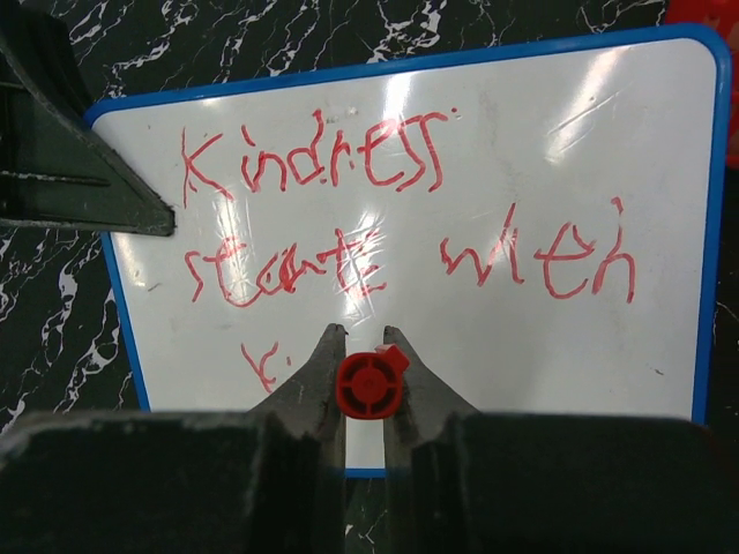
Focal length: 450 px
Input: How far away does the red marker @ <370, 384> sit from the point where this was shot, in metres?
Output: Roughly 0.093 metres.
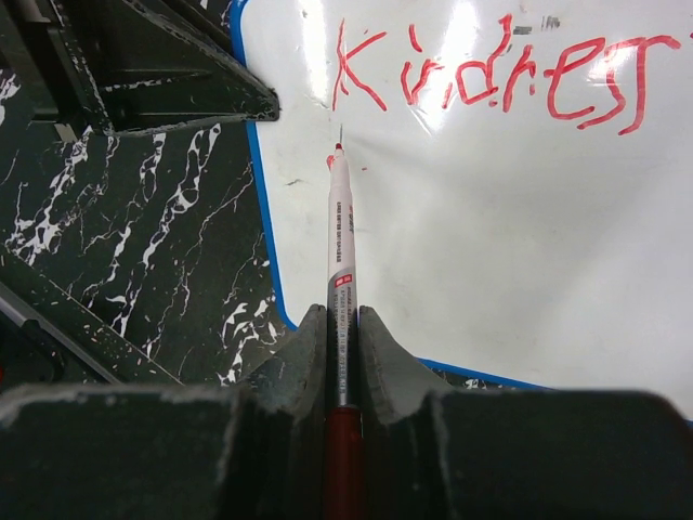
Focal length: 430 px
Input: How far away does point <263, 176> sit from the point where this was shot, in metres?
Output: Roughly 0.236 metres.
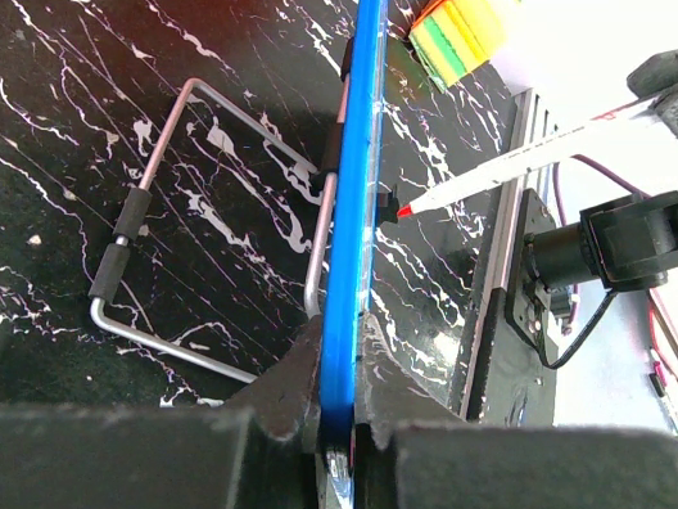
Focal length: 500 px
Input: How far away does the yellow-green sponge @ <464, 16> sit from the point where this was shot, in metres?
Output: Roughly 0.493 metres.
